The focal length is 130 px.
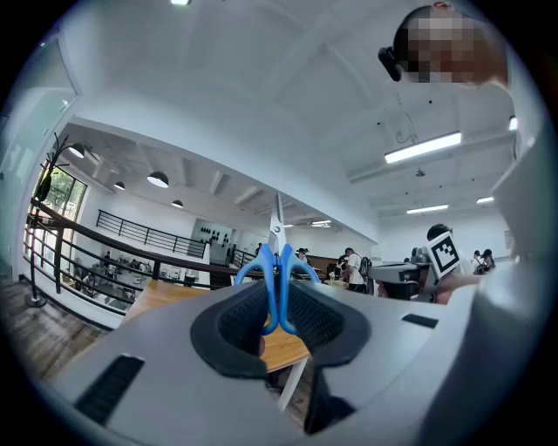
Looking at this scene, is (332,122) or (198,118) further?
(332,122)

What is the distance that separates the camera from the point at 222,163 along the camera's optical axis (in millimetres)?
1479

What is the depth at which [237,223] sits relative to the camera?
7013 millimetres

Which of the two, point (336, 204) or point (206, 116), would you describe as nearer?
point (206, 116)

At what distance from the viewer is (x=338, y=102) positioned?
167.1 cm

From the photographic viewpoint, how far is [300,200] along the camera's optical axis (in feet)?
7.098

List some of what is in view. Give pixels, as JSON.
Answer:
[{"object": "handles", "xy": [279, 271]}]

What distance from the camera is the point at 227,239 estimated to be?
7.319m

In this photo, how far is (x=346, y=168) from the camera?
3180 millimetres

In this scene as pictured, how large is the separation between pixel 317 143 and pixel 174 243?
6836mm

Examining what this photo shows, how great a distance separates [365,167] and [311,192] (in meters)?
1.960

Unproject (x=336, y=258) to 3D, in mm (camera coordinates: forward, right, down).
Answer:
(5693, 2760, 1839)

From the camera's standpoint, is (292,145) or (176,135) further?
(292,145)

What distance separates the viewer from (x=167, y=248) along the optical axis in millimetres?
4997

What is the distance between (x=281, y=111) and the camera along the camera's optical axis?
2095mm

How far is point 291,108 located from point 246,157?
4.639 feet

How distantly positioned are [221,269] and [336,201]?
2.652 m

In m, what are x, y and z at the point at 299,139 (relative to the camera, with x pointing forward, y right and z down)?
(2.339, 0.427, -1.557)
